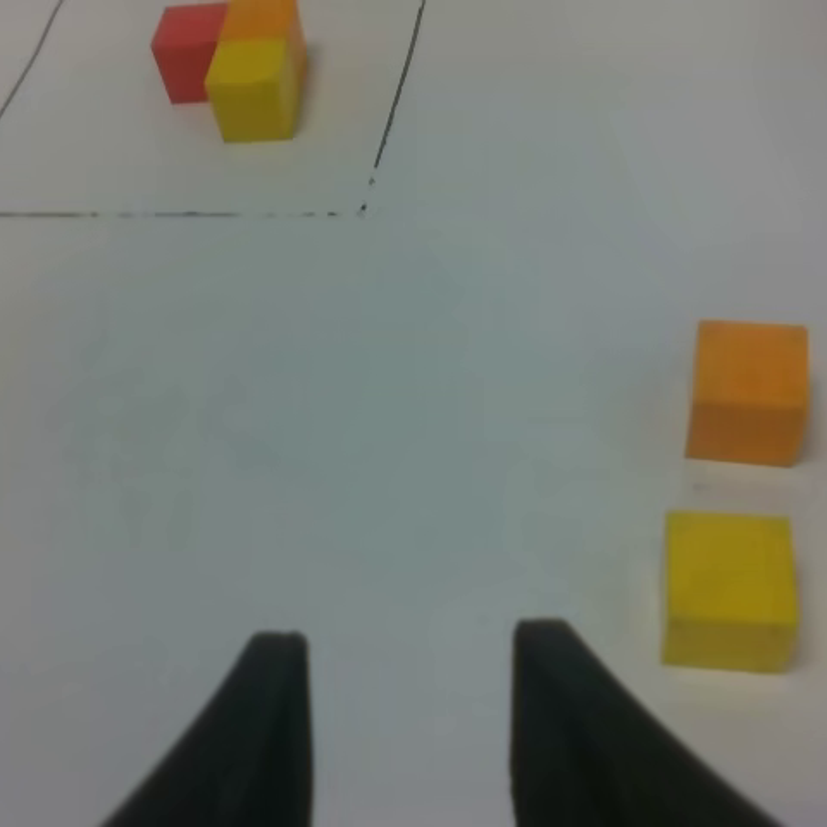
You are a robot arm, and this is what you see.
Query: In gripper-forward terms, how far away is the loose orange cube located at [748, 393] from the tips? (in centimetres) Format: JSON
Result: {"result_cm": 26.5}
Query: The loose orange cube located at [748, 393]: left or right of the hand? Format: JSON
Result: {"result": "right"}
